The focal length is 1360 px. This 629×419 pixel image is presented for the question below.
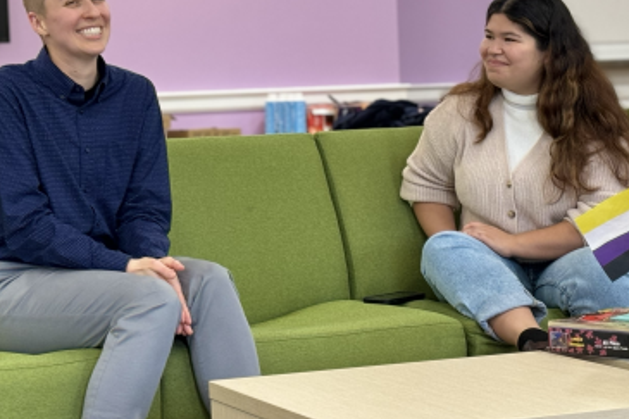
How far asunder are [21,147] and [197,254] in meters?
0.56

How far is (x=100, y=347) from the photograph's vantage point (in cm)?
260

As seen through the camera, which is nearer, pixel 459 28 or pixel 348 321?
pixel 348 321

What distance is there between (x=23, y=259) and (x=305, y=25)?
12.4ft

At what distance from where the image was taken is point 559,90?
3116mm

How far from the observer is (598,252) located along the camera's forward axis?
2229mm

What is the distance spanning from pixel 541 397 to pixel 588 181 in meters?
1.37

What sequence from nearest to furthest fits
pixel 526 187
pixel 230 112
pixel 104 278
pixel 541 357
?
pixel 541 357 < pixel 104 278 < pixel 526 187 < pixel 230 112

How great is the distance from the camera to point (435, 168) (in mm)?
3244

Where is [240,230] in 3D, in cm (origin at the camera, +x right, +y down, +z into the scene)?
(-17, 5, 318)

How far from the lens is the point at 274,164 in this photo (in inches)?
129

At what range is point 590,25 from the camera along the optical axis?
23.5 ft

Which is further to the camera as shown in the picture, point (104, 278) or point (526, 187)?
point (526, 187)

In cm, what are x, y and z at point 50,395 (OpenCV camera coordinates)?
(-48, 34, 249)

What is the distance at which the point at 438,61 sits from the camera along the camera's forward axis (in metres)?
6.87

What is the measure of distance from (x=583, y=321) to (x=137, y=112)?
45.7 inches

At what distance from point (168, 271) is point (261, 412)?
0.85 m

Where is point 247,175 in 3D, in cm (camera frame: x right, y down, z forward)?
(-16, -8, 323)

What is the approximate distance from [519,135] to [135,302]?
1080mm

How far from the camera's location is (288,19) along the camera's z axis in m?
6.32

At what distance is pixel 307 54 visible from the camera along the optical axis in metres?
6.35

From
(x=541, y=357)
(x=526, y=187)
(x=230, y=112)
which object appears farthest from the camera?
(x=230, y=112)

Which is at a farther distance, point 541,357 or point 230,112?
point 230,112
